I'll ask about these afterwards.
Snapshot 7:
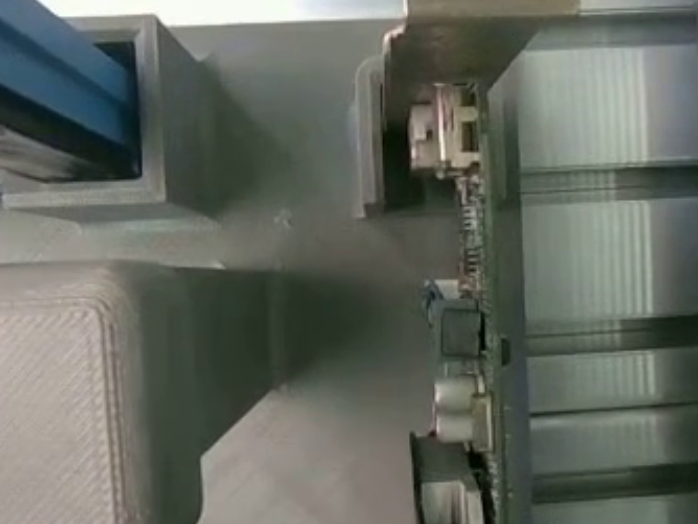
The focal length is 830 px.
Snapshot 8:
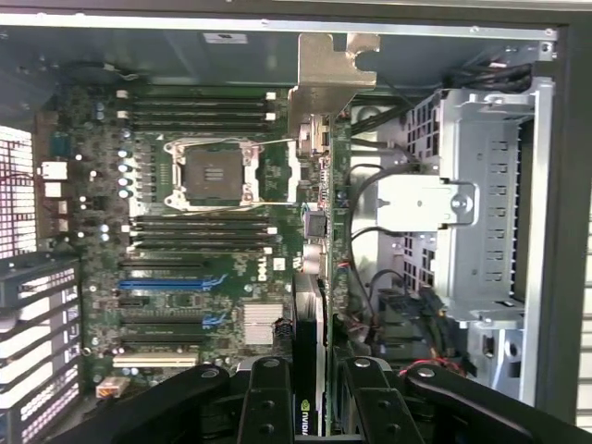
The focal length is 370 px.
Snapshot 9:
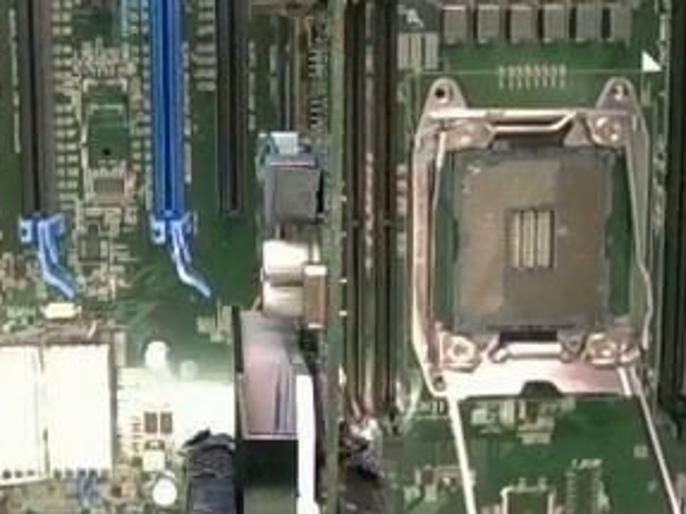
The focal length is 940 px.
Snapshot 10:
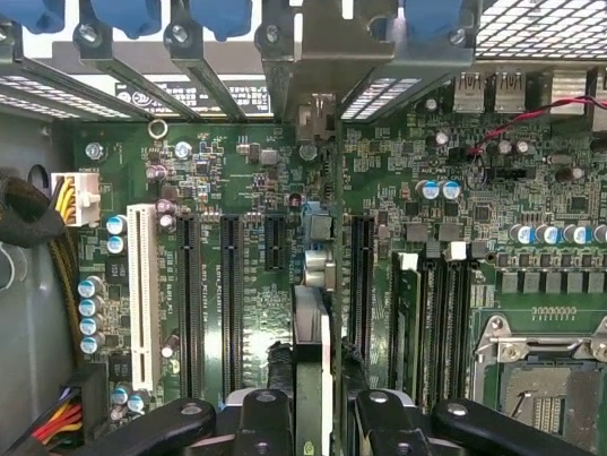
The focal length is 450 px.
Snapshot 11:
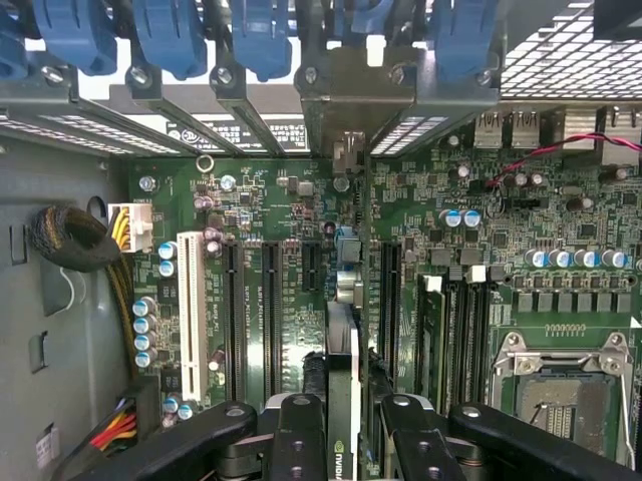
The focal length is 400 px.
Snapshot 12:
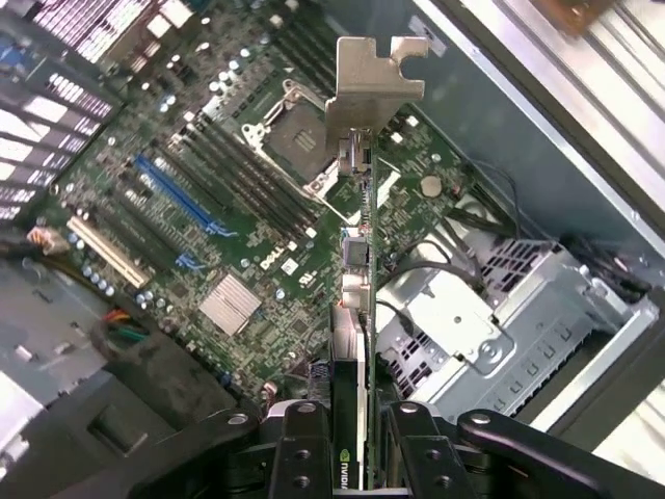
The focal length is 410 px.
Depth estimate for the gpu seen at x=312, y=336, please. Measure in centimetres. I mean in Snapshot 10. 13.3
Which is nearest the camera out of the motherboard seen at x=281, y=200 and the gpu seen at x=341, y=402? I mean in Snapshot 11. gpu
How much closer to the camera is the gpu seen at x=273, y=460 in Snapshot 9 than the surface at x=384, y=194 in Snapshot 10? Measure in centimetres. 8.1
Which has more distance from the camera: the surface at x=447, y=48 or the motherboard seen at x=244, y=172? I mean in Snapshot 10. motherboard seen at x=244, y=172
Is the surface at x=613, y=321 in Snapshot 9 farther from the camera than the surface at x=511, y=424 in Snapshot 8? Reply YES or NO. YES.
